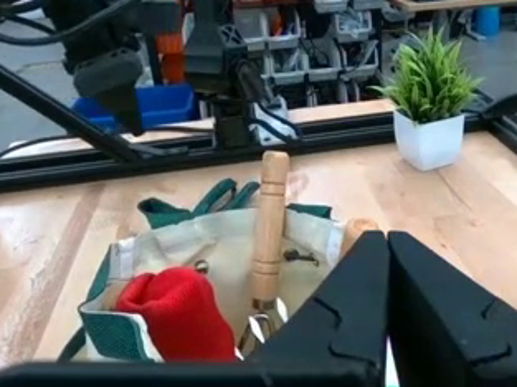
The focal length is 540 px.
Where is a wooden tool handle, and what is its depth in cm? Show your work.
Position in the image: (278, 159)
Endpoints: (263, 310), (275, 152)
Size in pixels = sqrt((275 - 263)^2 + (310 - 152)^2) = 158 px
Actual size: about 9.9 cm
Depth = focal length * actual size / size in pixels = 540 * 9.9 / 158 = 33.8 cm
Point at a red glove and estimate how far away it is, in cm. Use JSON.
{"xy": [167, 296], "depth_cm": 27.4}
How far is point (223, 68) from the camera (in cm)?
66.3
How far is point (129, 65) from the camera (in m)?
0.47
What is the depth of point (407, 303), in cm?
8.2
